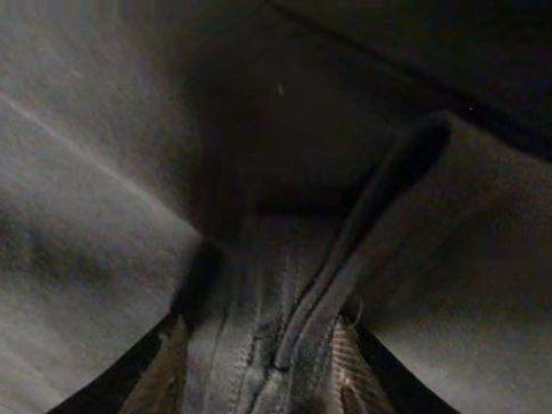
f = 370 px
What's the z-distance of the dark fabric @ 276,335 from the camera? Close to 0.095 m.
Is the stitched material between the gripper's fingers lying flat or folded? Folded
How much is the distance from the spot at pixel 54,146 to the spot at pixel 259,73? ~0.045 m
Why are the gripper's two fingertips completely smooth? They aren't smooth; the fingertips have ridges on them.
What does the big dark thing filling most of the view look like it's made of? Fabric
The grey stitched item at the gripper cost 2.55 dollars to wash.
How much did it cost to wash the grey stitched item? 2.55 dollars
